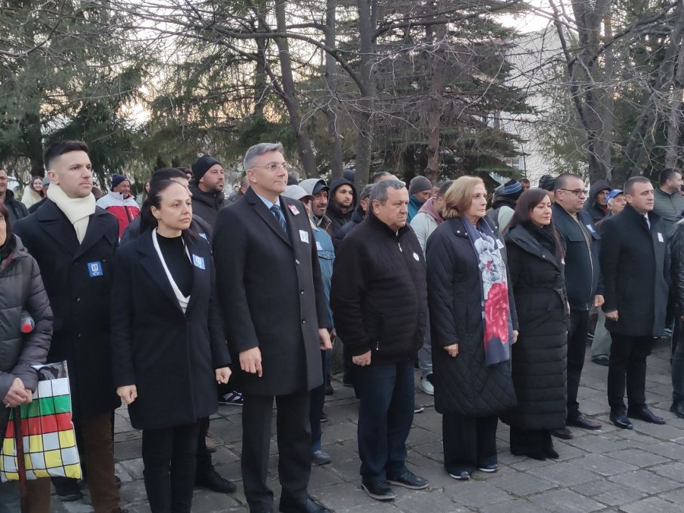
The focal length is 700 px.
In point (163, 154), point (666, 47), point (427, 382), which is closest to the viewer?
point (427, 382)

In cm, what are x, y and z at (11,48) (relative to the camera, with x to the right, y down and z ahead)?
(-398, -251, 836)

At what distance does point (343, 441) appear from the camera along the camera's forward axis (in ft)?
17.6

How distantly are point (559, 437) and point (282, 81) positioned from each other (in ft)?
19.1

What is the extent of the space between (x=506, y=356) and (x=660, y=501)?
1.26 m

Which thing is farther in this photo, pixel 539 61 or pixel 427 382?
pixel 539 61

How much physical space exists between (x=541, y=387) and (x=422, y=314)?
1.18 metres

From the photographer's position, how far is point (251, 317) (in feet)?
12.7

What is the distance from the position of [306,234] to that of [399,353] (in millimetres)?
935

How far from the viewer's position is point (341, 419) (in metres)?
5.90

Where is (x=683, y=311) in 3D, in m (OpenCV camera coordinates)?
(2.98, 0.48, 6.07)

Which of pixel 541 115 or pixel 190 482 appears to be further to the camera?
pixel 541 115

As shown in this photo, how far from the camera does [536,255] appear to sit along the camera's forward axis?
498 centimetres

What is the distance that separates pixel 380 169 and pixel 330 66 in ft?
14.6

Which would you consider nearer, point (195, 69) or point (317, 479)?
point (317, 479)

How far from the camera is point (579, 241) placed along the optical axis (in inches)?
221

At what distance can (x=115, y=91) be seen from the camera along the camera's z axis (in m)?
7.96

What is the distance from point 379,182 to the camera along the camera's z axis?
15.0 ft

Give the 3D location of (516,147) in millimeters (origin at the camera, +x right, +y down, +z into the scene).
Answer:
(4219, -2629, 16845)

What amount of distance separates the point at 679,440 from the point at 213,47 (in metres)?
6.42

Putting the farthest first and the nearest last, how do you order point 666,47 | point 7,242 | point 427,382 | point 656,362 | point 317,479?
point 666,47, point 656,362, point 427,382, point 317,479, point 7,242

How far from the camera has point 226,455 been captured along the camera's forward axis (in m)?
5.09

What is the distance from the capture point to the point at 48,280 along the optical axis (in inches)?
153
